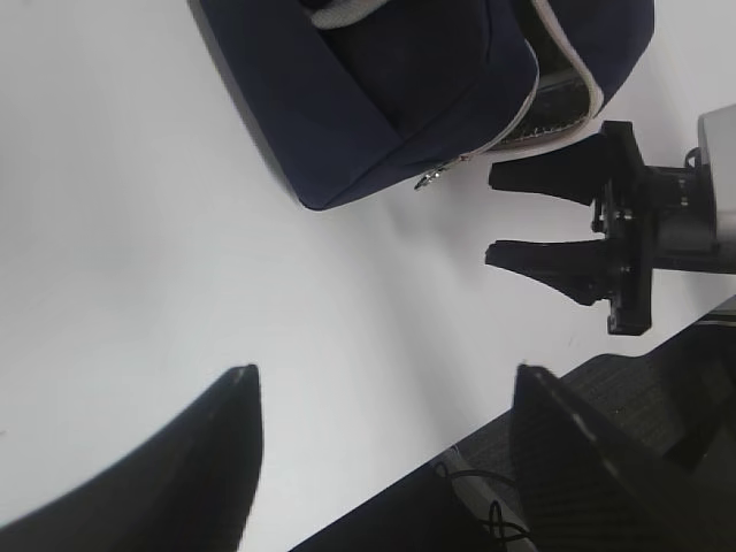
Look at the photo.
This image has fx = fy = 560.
Query: Which lies at a shorter distance from the camera: pixel x=685, y=520 or pixel x=700, y=403? Format: JSON
Result: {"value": "pixel x=685, y=520"}
Query: Which lies at a shorter distance from the camera: pixel x=639, y=231 or pixel x=62, y=452? Format: JSON
Result: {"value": "pixel x=639, y=231"}
Query: Which lies at a shorter distance from the camera: pixel x=533, y=85 or pixel x=278, y=451? Format: JSON
Result: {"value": "pixel x=533, y=85"}
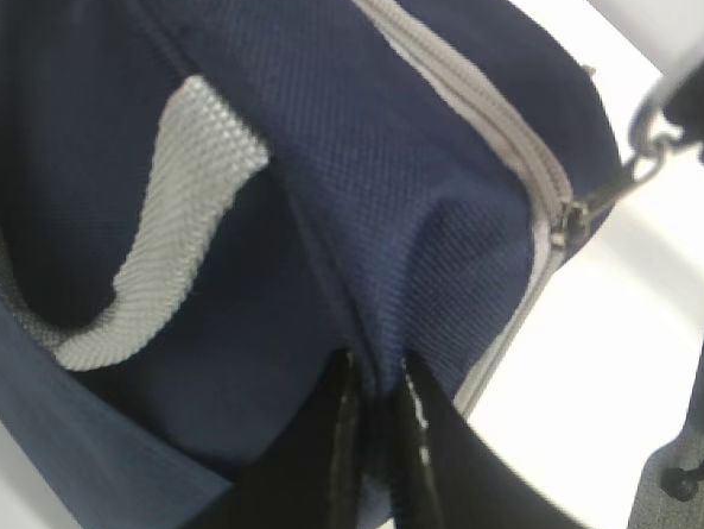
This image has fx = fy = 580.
Query: Which lies at a shorter distance from the camera: pixel x=587, y=502 or pixel x=572, y=289? Format: JSON
Result: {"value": "pixel x=587, y=502"}
Query: Which lies at a shorter distance from the camera: pixel x=689, y=378 or pixel x=562, y=19? Format: JSON
Result: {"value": "pixel x=689, y=378"}
Query: Which lies at a shorter distance from the camera: pixel x=635, y=43 or pixel x=555, y=301? Format: JSON
Result: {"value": "pixel x=555, y=301"}
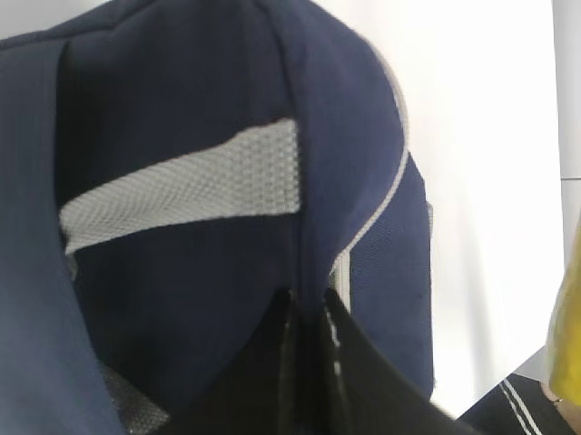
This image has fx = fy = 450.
Query: Which lies at a shorter distance from the camera: pixel x=521, y=328 or pixel x=349, y=337? Format: JSON
Result: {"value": "pixel x=349, y=337"}
Query: Which lies at a shorter distance from the camera: pixel x=580, y=185 or pixel x=387, y=406? Format: JSON
Result: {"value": "pixel x=387, y=406"}
Query: Which lies at a shorter distance from the camera: pixel x=507, y=114 or pixel x=435, y=75? Format: JSON
Result: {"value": "pixel x=435, y=75"}
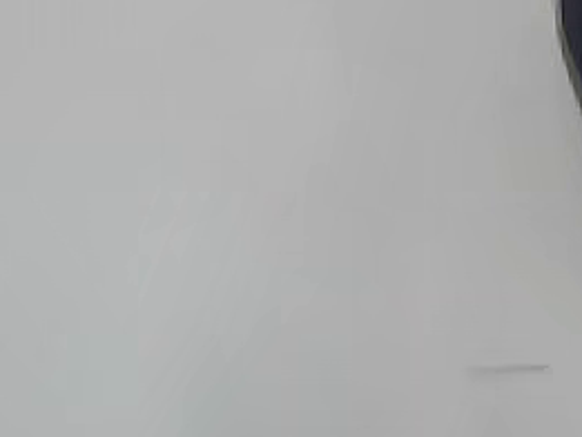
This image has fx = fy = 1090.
Query: Which lies at a shorter distance from the camera: pixel x=233, y=290 or pixel x=16, y=110? Format: JSON
Result: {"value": "pixel x=233, y=290"}
